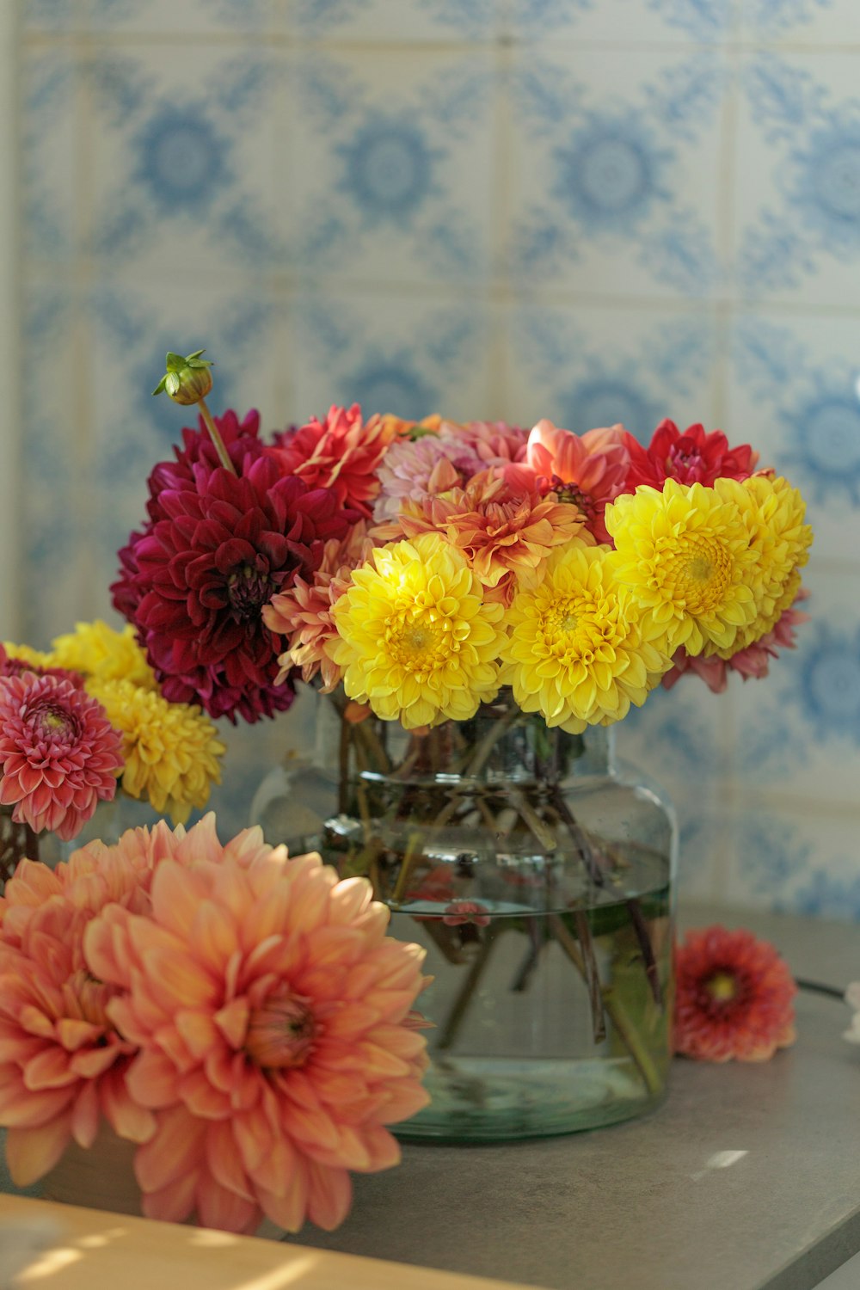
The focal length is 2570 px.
Where along the depth axis is the dark red dahlia flower at (224, 578), counting from the camera?

Approximately 1165 mm.

what is distance of the pink dahlia at (263, 1036) to the camera

I'd estimate 1011 mm.

Tell me how far into the scene the spot at pixel (412, 529) sits, measured from the camera.

Depth: 1153 mm.

distance camera the glass vase

Approximately 1200 mm.

Estimate the distance from the camera to the spot at pixel (761, 502).

It's roughly 1152 mm from the lens.

depth from camera for the spot at pixel (438, 311)

Somewhere near 1555 mm.

What distance is the spot at pixel (457, 704) from the camera at?

About 1129 mm from the camera.

